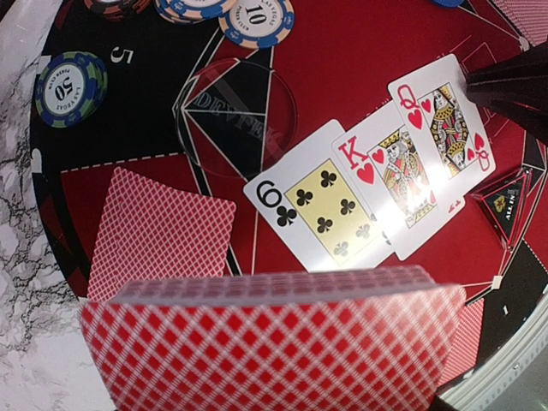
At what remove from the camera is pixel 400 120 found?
0.501 feet

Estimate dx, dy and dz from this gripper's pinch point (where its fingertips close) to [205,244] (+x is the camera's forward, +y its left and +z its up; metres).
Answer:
(0.060, 0.041, 0.035)

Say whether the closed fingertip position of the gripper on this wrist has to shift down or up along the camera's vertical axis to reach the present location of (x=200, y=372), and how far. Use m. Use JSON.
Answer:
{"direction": "up", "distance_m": 0.027}

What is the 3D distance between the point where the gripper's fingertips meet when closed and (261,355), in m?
0.062

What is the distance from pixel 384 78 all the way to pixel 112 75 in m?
0.151

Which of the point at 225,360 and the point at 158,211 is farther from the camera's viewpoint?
the point at 158,211

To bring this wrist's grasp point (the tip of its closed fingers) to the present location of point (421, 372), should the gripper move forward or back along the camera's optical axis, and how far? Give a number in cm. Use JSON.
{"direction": "back", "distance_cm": 5.0}

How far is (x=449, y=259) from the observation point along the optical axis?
7.05 inches

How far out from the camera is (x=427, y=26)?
142 millimetres

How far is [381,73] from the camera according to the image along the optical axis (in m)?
0.145

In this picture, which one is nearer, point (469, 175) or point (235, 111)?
point (235, 111)

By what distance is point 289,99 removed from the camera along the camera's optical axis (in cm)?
14.0

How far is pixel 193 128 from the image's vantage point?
5.36 inches

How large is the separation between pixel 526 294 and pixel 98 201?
1.192 feet

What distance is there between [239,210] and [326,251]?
55 mm

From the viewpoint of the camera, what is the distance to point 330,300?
3.8cm

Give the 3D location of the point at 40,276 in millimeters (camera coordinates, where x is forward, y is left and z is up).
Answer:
(146, 161, -44)

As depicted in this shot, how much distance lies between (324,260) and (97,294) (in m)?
0.142

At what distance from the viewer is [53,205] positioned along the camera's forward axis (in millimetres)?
136

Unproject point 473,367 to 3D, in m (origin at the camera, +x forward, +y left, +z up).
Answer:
(0.217, -0.197, -0.158)

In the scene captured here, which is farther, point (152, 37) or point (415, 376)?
point (152, 37)

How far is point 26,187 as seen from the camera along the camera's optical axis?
13.3 centimetres

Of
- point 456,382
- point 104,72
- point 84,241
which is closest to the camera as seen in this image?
point 104,72

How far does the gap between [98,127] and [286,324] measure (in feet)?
0.489

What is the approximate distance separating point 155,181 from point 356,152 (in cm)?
11.0

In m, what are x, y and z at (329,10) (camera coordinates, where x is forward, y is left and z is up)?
(0.134, -0.028, 0.112)

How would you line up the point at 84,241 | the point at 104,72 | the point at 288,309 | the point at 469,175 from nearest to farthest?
the point at 288,309 → the point at 104,72 → the point at 84,241 → the point at 469,175
